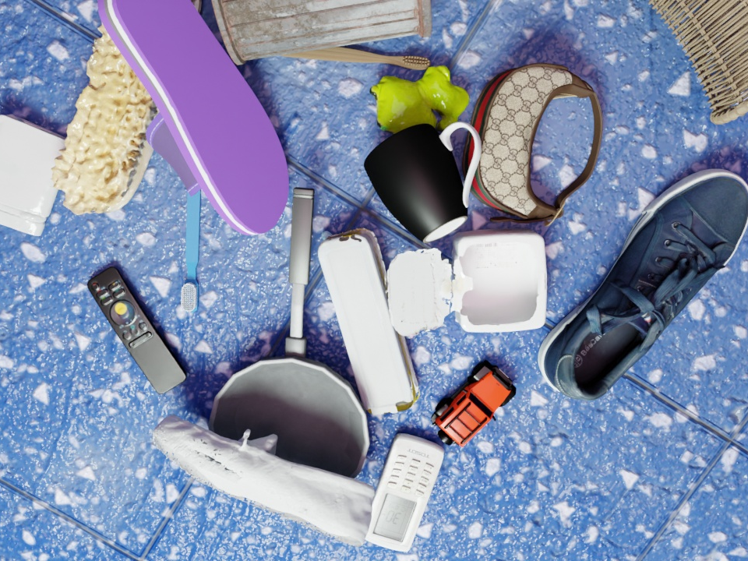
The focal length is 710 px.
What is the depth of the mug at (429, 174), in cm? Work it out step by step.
Opposite edges: (424, 123), (424, 242)
Physical size across the line of sight ≈ 11.9 cm
Size in pixels = 242 - 123 = 119 px
Depth = focal length × physical size / size in pixels = 710 × 11.9 / 119 = 71.0 cm
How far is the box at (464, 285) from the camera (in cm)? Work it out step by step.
Opposite edges: (388, 286), (546, 278)
Physical size across the line of sight ≈ 16.9 cm
Size in pixels = √((546 - 388)² + (286 - 278)²) = 158 px
Depth = focal length × physical size / size in pixels = 710 × 16.9 / 158 = 75.9 cm
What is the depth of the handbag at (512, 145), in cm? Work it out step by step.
Opposite edges: (531, 64), (531, 221)
Physical size across the line of sight ≈ 16.4 cm
Size in pixels = 221 - 64 = 157 px
Depth = focal length × physical size / size in pixels = 710 × 16.4 / 157 = 74.2 cm
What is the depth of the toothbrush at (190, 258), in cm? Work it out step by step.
Opposite edges: (192, 194), (188, 312)
Physical size across the line of sight ≈ 12.9 cm
Size in pixels = √((192 - 188)² + (312 - 194)²) = 118 px
Depth = focal length × physical size / size in pixels = 710 × 12.9 / 118 = 77.6 cm
